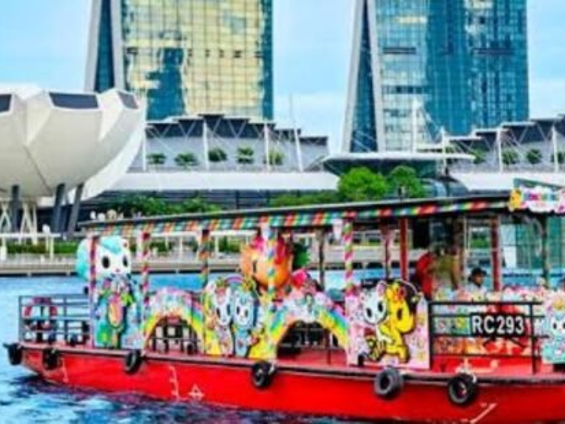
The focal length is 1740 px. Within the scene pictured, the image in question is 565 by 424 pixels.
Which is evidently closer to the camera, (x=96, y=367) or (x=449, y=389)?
(x=449, y=389)

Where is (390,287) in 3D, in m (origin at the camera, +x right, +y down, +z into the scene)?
(1.13, 0.79, 18.09)

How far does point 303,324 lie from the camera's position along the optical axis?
66.6 ft

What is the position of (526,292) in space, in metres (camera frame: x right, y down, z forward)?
(2.57, 0.85, 18.37)

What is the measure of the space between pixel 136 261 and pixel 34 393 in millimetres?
37550

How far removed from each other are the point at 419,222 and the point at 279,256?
1686mm

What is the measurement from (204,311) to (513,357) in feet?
14.9

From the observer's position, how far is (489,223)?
19191 mm

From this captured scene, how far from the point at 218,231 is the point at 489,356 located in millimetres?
4554

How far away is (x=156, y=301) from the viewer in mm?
22175

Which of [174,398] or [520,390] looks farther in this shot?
[174,398]

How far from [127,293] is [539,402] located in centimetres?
722

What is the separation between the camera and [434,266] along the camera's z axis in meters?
19.3

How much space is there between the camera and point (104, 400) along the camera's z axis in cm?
2279

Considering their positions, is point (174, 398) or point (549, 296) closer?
point (549, 296)

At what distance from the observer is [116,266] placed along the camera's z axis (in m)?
23.2

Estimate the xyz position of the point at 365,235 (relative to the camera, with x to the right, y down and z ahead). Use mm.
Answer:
(1170, 336, 24354)

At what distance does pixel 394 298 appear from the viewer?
18.1m

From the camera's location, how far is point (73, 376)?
24289mm

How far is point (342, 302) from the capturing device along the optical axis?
19.2 metres

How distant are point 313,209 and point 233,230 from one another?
187 cm
